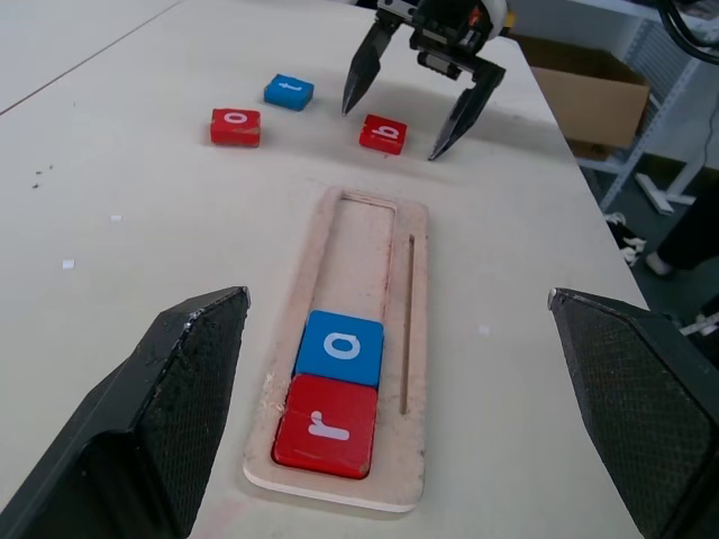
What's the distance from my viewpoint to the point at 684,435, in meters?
0.062 m
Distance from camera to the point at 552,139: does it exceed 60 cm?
no
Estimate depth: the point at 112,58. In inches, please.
13.0 in
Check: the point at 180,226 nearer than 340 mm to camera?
yes
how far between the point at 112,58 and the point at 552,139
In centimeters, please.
35.7 cm
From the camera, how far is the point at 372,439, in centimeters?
15.7 cm
